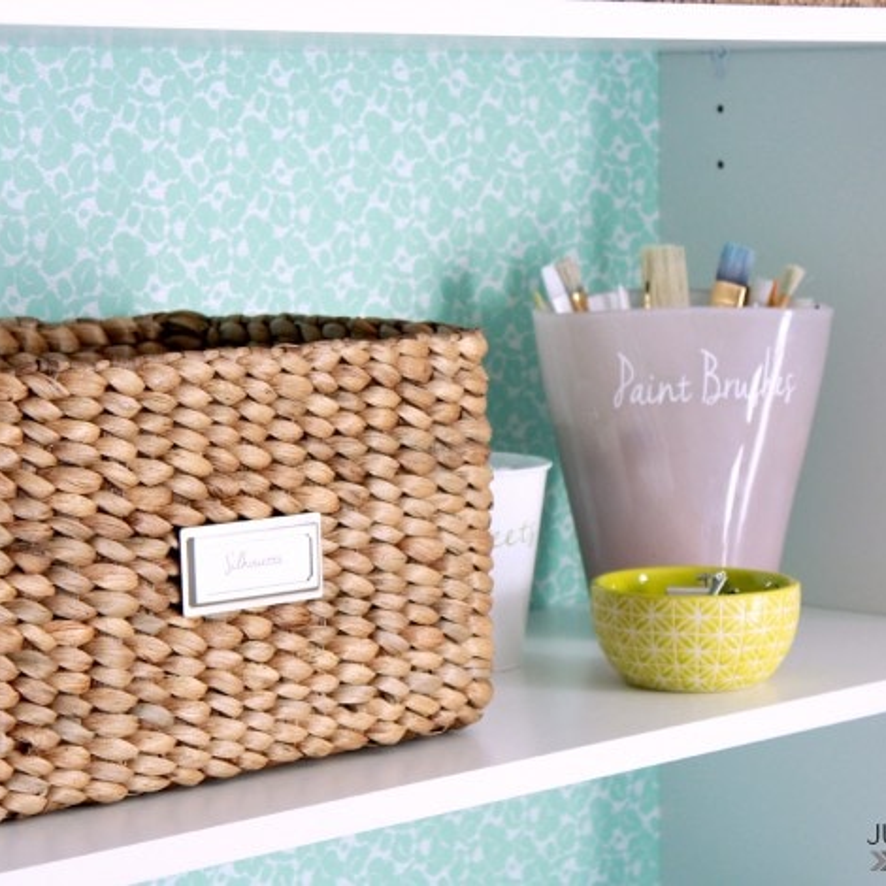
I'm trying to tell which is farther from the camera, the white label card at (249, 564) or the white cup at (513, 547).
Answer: the white cup
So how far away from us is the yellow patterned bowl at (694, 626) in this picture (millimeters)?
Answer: 1719 mm
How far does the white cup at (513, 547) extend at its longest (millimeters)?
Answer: 137 mm
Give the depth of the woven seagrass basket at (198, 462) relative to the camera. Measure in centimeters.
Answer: 151.1 cm
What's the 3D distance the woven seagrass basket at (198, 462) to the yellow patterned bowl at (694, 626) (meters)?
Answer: 0.365 m
